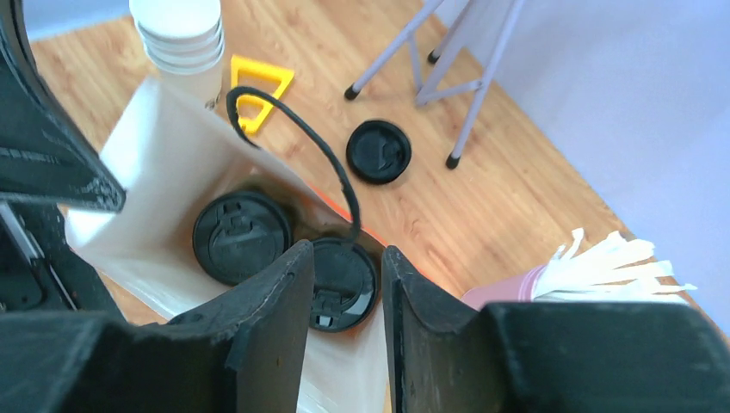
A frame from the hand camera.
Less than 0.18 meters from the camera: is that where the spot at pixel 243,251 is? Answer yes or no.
no
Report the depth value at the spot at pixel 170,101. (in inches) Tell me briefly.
The z-distance from the camera to the spot at pixel 170,101 is 9.4 inches.
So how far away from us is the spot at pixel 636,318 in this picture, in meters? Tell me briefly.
The camera sees the spot at pixel 636,318 at a depth of 0.033 meters.
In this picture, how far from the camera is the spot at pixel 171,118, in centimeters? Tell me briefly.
The distance between the lens and the spot at pixel 171,118 is 24.2 centimeters.
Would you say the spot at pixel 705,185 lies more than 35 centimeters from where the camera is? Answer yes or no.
yes
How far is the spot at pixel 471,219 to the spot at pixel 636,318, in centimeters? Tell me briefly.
The distance from the spot at pixel 471,219 to the spot at pixel 636,318 is 56.1 centimeters.
